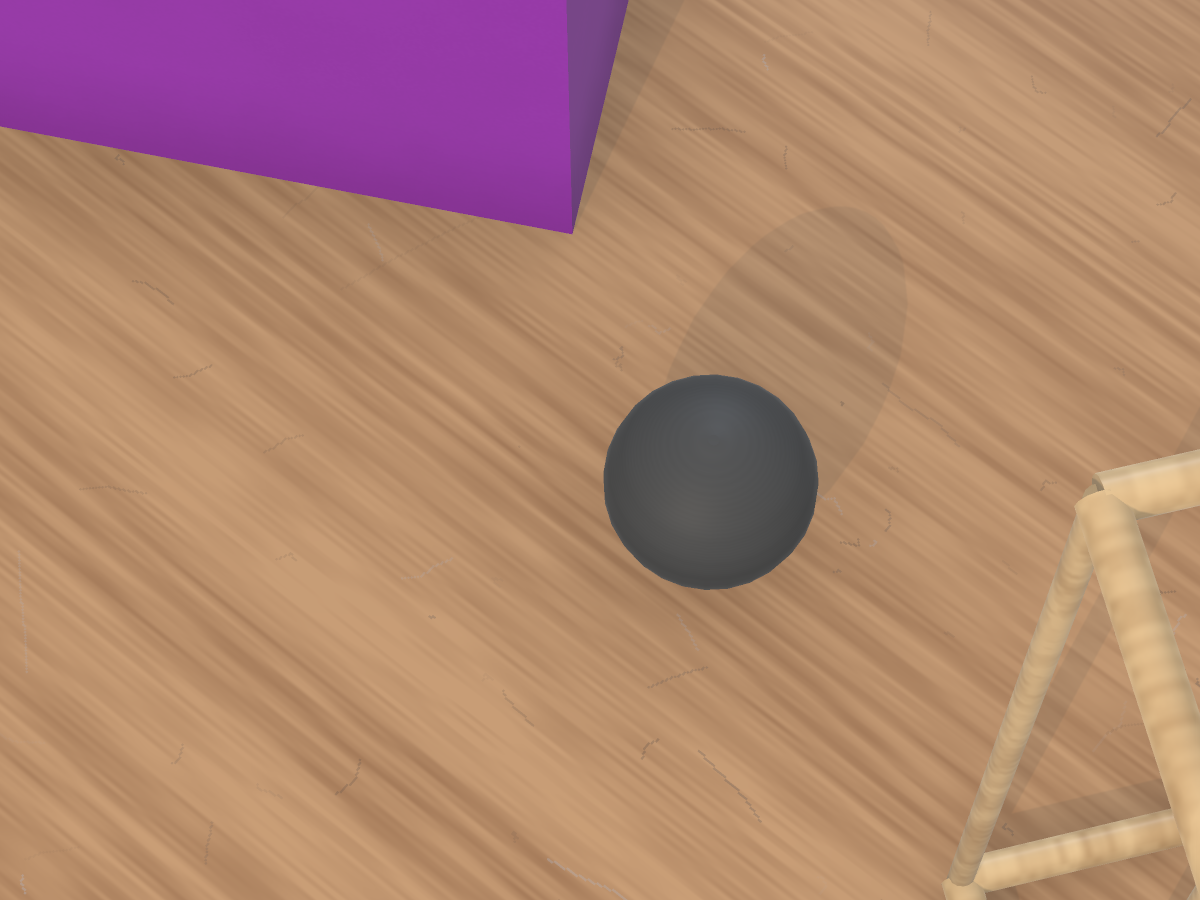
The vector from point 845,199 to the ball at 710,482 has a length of 9.0 centimetres.
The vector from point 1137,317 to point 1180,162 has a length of 3.6 centimetres.
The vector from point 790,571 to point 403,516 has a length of 7.5 centimetres.
